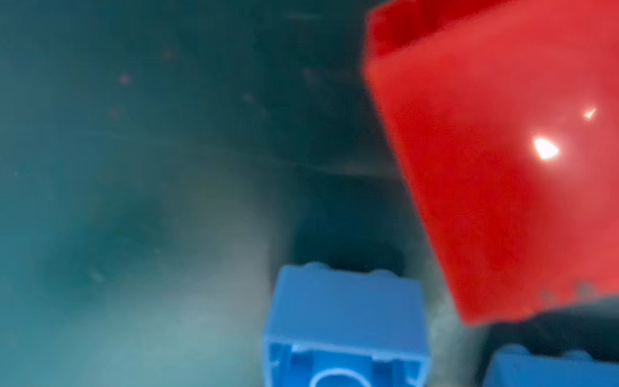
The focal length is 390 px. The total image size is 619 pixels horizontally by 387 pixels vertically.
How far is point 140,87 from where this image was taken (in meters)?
0.08

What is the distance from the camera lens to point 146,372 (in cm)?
12.5

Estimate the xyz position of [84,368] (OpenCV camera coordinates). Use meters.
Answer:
(-0.073, 0.053, 0.128)

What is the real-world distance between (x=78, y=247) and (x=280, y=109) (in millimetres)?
66

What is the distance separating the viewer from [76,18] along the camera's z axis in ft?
0.24

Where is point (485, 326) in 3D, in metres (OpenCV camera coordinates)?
(0.046, 0.032, 0.098)

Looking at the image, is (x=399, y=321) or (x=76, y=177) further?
(x=76, y=177)

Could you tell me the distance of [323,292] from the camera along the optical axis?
0.08 m

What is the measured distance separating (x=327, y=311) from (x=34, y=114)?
0.07 metres

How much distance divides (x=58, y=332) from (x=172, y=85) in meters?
0.09

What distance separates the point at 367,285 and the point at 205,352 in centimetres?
6.4

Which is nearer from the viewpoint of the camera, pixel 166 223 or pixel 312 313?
pixel 312 313

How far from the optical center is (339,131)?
0.08 m

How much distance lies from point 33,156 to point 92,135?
17 mm

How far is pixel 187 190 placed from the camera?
9.0cm

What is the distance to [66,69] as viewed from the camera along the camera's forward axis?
80 mm

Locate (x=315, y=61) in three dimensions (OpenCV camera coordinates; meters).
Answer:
(0.001, -0.023, 0.072)

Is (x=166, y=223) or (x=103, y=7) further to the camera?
(x=166, y=223)

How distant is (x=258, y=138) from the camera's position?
0.268ft

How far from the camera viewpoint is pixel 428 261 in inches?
3.57

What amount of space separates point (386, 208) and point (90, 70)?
0.07 meters
